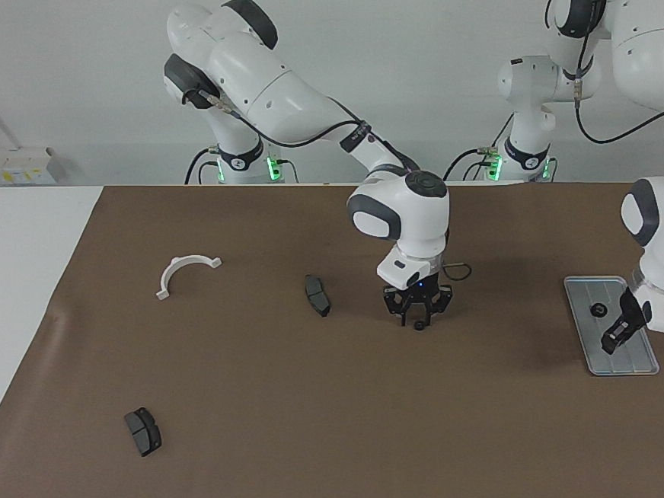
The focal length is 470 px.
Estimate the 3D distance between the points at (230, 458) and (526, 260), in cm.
75.9
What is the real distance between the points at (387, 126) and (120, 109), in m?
1.00
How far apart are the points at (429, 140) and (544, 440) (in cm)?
137.9
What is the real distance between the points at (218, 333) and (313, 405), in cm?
26.2
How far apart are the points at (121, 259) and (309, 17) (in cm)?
96.0
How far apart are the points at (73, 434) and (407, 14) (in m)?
1.45
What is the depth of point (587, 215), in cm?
118.4
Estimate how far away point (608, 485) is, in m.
0.82
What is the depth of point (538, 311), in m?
1.02
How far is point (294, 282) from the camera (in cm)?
105.6
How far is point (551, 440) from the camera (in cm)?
85.9
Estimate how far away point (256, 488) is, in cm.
80.4
